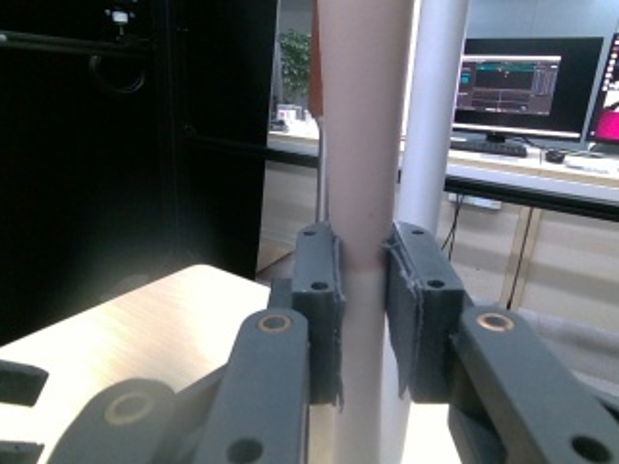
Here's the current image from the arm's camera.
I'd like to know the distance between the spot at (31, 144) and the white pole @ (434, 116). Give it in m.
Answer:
1.327 m.
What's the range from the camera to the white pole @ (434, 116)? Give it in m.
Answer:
0.167 m.
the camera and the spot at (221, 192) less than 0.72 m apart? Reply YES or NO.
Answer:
NO.
